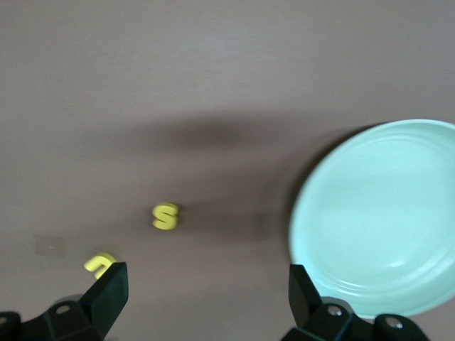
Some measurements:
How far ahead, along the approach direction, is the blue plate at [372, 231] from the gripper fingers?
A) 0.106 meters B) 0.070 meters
A
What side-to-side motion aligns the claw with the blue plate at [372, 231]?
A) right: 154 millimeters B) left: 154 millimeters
A
